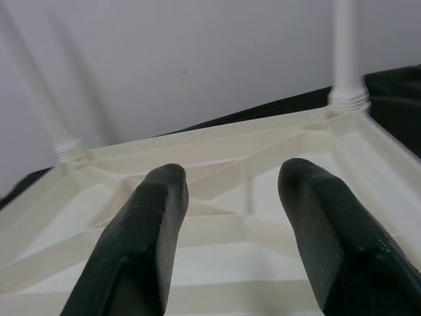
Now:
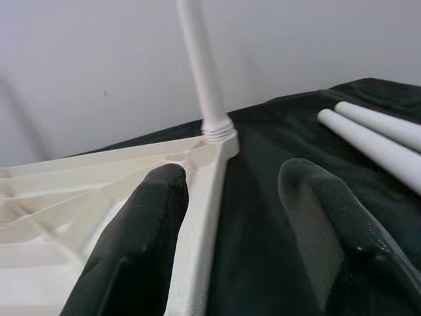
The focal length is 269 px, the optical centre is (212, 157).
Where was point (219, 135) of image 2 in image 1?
[355, 103]
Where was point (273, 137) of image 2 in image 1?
[397, 110]
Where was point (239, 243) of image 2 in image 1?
out of view
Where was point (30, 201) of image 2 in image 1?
hidden
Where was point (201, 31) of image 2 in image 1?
out of view
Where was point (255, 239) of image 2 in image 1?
out of view
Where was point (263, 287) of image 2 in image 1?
out of view
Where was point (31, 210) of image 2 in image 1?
hidden
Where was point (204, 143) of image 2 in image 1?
[335, 114]
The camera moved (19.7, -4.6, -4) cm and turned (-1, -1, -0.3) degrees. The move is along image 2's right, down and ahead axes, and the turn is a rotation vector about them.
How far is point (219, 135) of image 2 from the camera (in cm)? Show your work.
Match in image 1: (355, 103)
Lens distortion: small
Without the rotation = (355, 103) rotated by (1, 1, 0.3) degrees = (362, 98)
Shift in x = 362 − 219 = 143 px
Pixels from centre = 362 − 212 = 150 px
Depth = (focal length × move right − pixels from centre × move ahead) / shift = (269 × 19.7 − 150 × (-4)) / 143 = (5299.3 − (-600)) / 143 = 5899.3 / 143 = 41.3 cm
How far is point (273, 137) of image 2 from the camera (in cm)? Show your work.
Match in image 1: (397, 110)
Lens distortion: small
Without the rotation = (397, 110) rotated by (1, 1, 0.3) degrees = (405, 106)
Shift in x = 405 − 273 = 132 px
Pixels from centre = 405 − 212 = 193 px
Depth = (focal length × move right − pixels from centre × move ahead) / shift = (269 × 19.7 − 193 × (-4)) / 132 = (5299.3 − (-772)) / 132 = 6071.3 / 132 = 46.0 cm
